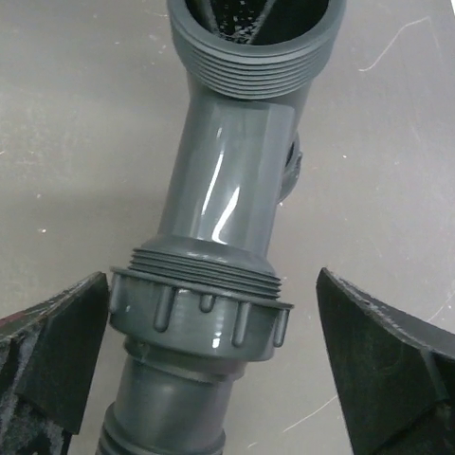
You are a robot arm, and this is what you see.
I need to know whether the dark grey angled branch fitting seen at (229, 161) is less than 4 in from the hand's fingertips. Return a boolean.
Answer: True
